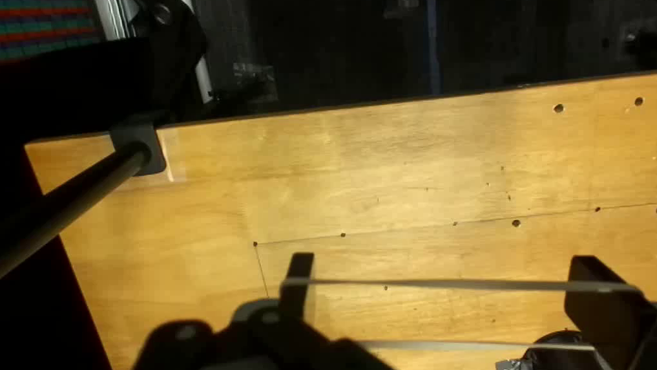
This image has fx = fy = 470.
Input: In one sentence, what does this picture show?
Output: It shows a black gripper with pale bands over a wooden tabletop that has a dark pole attached near one corner.
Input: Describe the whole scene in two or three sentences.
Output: A pale wooden surface with small holes and thin dark lines fills most of the view, with a dark pole fixed near its left corner. Black gripper parts with pale bands stretched between them reach in from the bottom. The area beyond the wood is mostly dark, with some coloured stripes at the top left.
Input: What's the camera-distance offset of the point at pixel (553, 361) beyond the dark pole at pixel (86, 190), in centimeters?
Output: approx. 16.1 cm
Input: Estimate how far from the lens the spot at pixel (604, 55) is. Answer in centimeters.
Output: approx. 138.8 cm
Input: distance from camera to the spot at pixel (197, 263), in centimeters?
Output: approx. 56.9 cm
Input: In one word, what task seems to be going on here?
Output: Unclear
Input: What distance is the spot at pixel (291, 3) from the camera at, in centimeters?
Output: approx. 137.1 cm
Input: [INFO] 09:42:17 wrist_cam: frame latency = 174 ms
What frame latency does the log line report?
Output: 174 ms
